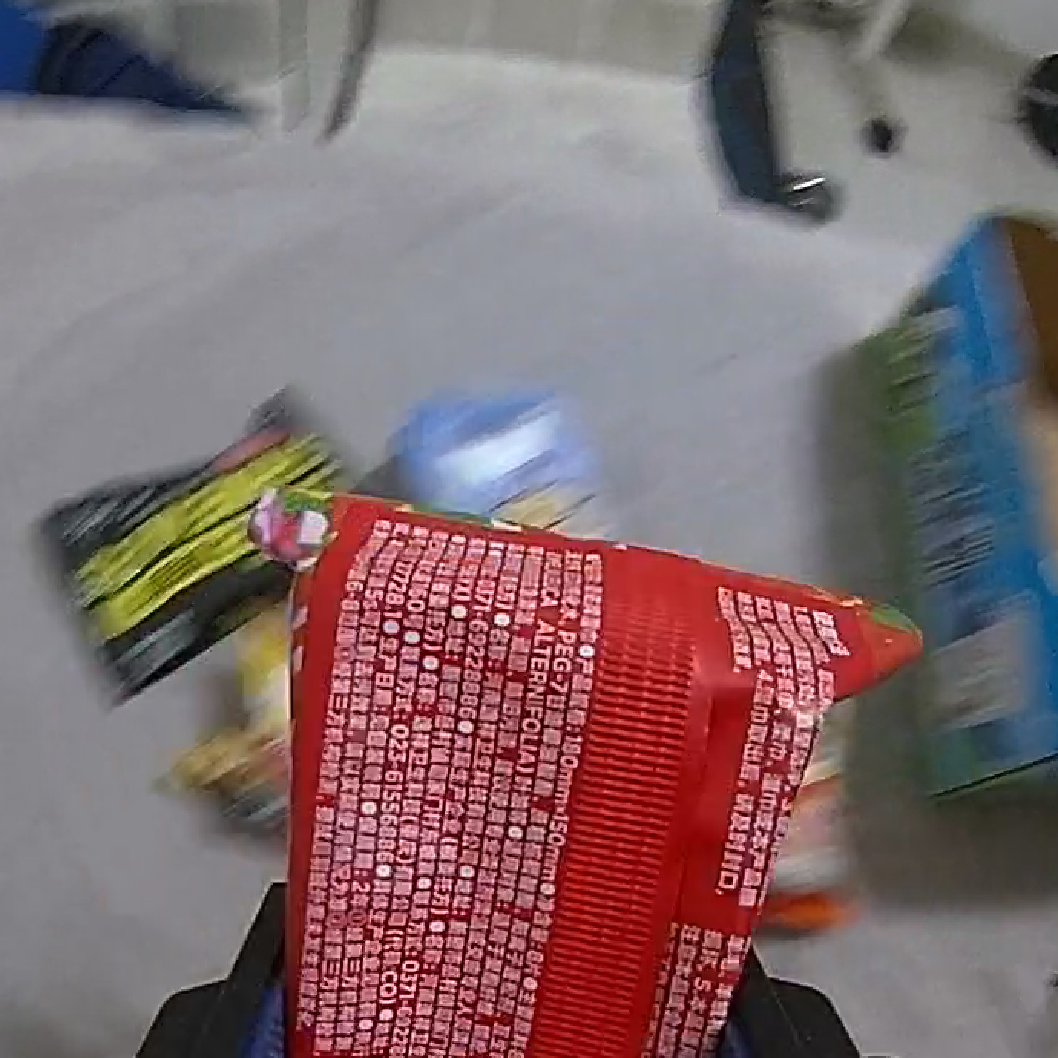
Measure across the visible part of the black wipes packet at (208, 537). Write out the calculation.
Real size ≈ 11.7 cm
Opposite edges: (71, 614), (342, 464)
Size in the image = √((342 - 71)² + (614 - 464)²) = 310 px
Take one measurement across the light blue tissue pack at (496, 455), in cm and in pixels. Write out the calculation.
Real size ≈ 7.7 cm
Opposite edges: (393, 440), (596, 470)
Size in the image = √((596 - 393)² + (470 - 440)²) = 205 px
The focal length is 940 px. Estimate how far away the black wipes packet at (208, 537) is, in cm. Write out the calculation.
Depth = focal length · real size / size in the image = 940 · 11.7 / 310 = 35.5 cm
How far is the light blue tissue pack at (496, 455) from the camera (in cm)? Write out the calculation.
Depth = focal length · real size / size in the image = 940 · 7.7 / 205 = 35.3 cm
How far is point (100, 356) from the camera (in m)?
0.355
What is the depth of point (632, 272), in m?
0.414
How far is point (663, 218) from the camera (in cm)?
43.0
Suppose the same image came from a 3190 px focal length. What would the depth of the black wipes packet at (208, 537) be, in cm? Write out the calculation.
Depth = focal length · real size / size in the image = 3190 · 11.7 / 310 = 120.4 cm
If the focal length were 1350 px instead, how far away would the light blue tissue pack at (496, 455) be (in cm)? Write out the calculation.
Depth = focal length · real size / size in the image = 1350 · 7.7 / 205 = 50.7 cm
